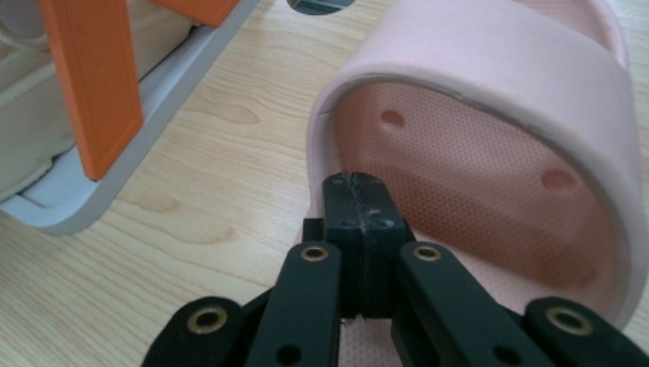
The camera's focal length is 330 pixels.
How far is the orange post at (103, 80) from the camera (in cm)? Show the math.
Physical size ≈ 3.0 cm
Endpoints: (62, 91), (135, 73)
Size in pixels = sqrt((135 - 62)^2 + (91 - 73)^2) = 75 px
Distance = focal length * physical size / size in pixels = 330 * 3.0 / 75 = 13.2 cm
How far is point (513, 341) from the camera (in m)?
0.05
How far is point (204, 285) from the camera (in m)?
0.14
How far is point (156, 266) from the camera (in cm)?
14.9
